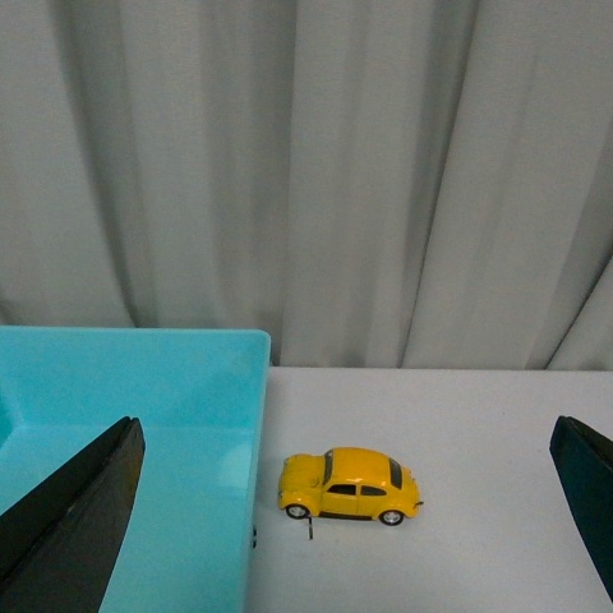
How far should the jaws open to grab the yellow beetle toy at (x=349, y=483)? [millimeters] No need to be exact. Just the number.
51

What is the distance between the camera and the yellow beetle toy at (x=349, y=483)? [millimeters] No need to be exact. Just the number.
364

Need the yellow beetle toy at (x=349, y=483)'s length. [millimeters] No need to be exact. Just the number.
103

